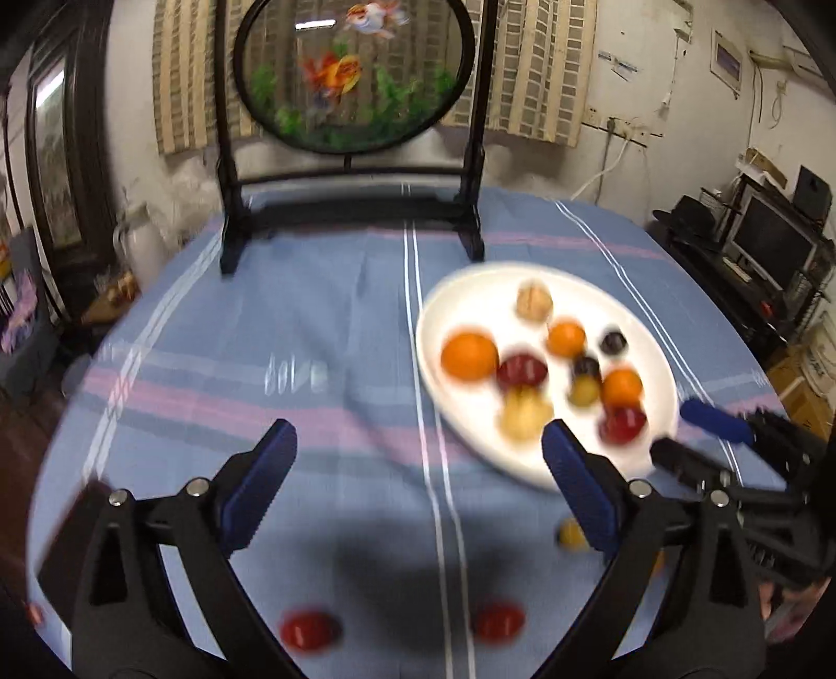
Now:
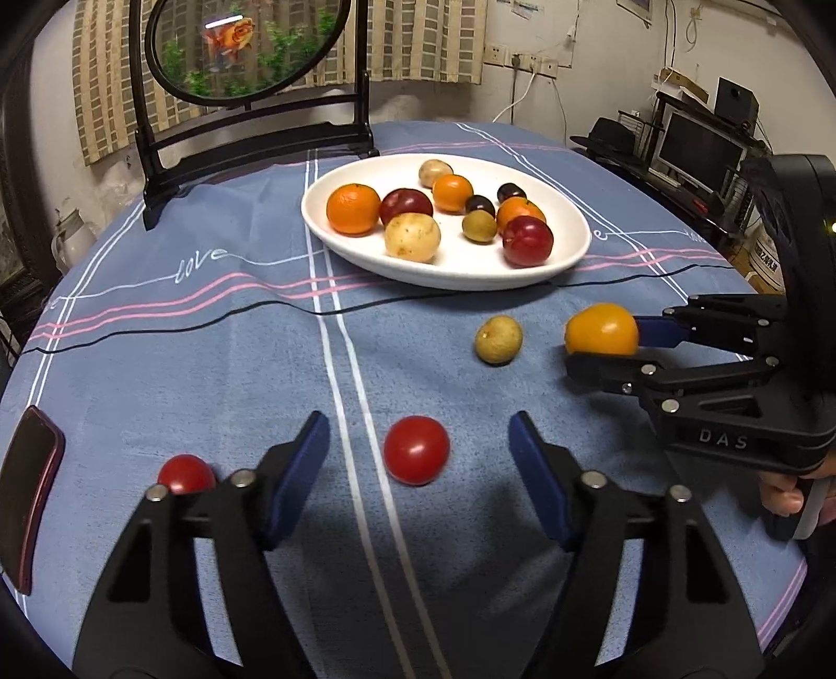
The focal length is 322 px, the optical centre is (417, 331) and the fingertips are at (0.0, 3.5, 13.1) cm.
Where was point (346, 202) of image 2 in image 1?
[465, 358]
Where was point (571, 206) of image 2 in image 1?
[662, 358]
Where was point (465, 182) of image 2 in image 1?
[579, 332]
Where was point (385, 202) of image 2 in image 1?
[505, 366]
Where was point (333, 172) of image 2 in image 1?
[444, 286]
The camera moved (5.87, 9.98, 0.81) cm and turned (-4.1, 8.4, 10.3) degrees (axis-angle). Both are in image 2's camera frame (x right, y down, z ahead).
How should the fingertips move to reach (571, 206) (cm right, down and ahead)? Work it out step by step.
In image 1: (662, 358)
Lens distortion: too large to triangulate
Depth by eye ≈ 27.5 cm
Right of the camera ≈ 15.2 cm
Down from the camera ≈ -12.3 cm
From the fingertips = (right, down, depth) − fingertips = (15.2, -12.3, 27.5) − (0.0, 3.5, 13.1) = (15.2, -15.8, 14.4) cm
Between the fingers? no
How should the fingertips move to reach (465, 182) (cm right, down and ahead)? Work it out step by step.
In image 1: (579, 332)
Lens distortion: too large to triangulate
Depth by eye ≈ 27.3 cm
Right of the camera ≈ 4.4 cm
Down from the camera ≈ -13.8 cm
From the fingertips = (right, down, depth) − fingertips = (4.4, -13.8, 27.3) − (0.0, 3.5, 13.1) = (4.4, -17.3, 14.2) cm
Between the fingers? no
